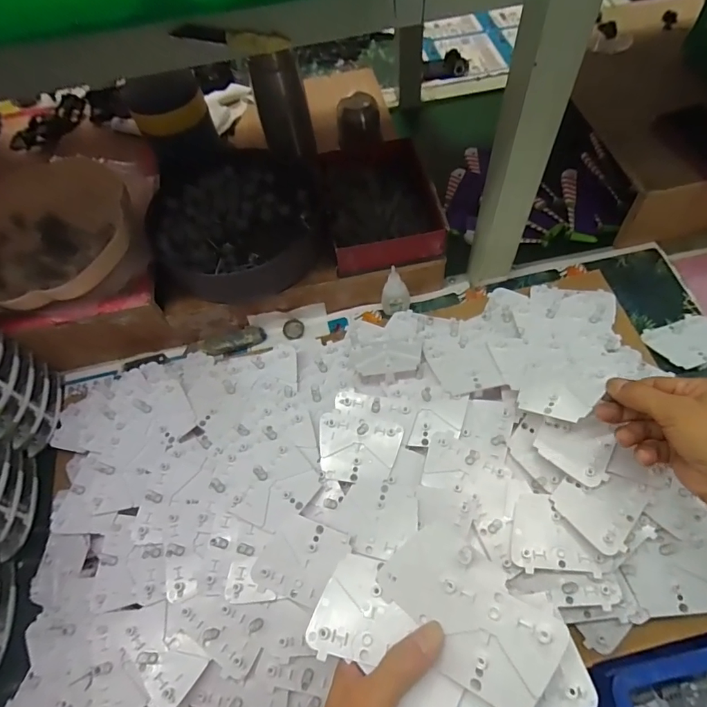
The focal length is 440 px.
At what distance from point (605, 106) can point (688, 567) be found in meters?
0.577

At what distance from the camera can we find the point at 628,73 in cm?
62.9

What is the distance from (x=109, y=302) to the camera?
50.3cm

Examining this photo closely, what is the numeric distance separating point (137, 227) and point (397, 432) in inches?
15.02

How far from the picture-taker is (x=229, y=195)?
0.586m

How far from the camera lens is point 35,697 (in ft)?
1.247

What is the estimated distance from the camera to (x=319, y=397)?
0.469m

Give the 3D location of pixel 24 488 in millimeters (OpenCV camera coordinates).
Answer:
(-347, 145, 473)

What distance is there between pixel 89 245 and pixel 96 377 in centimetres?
16.1

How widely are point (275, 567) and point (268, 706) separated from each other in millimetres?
107

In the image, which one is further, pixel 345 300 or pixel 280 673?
pixel 345 300

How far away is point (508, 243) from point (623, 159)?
0.728 feet

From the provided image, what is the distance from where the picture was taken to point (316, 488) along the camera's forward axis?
413mm

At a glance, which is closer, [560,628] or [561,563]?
[560,628]

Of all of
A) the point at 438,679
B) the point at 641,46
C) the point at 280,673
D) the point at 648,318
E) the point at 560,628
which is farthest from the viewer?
the point at 641,46

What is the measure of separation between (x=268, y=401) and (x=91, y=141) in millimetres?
491

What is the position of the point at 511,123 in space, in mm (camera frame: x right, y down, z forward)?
(138, -199, 384)

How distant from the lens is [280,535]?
1.267 ft

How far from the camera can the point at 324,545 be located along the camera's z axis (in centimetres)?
38.0

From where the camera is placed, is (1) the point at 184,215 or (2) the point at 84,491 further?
(1) the point at 184,215

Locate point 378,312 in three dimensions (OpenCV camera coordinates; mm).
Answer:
(34, -52, 577)

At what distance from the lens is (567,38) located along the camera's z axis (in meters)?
0.323

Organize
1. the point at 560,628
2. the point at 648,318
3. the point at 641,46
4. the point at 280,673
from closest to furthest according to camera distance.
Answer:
the point at 560,628 < the point at 280,673 < the point at 648,318 < the point at 641,46
